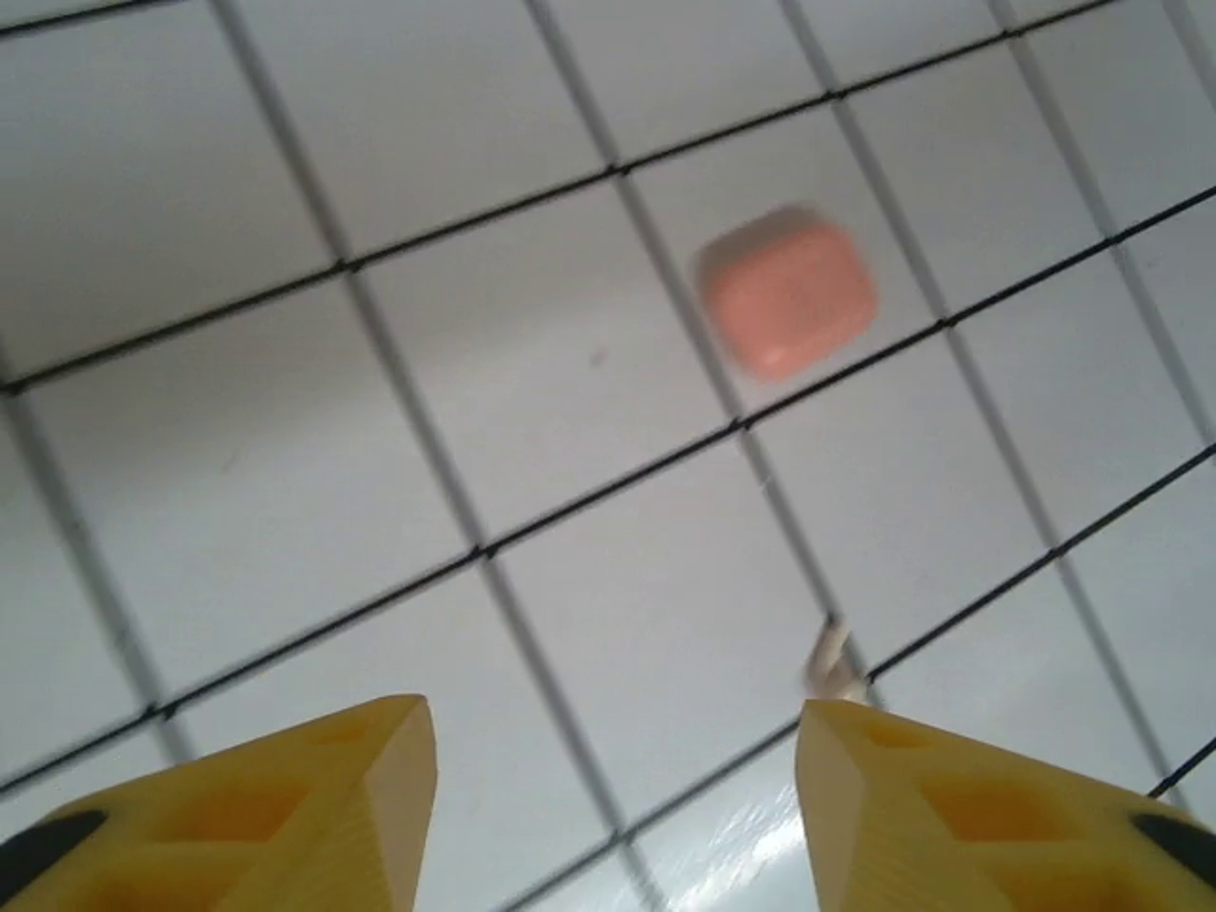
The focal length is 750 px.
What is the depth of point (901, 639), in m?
0.271
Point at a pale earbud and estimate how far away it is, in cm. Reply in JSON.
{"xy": [827, 654], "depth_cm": 26.0}
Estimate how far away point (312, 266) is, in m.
0.234
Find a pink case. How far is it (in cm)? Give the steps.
Pixel: (785, 289)
Edges: (723, 336), (859, 260)
Span in the image = √((859 − 723)² + (336 − 260)²) = 156 px
True span ≈ 5.6 cm
Depth = focal length × true span / span in the image = 750 × 5.6 / 156 = 26.9 cm
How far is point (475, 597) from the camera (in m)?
0.234
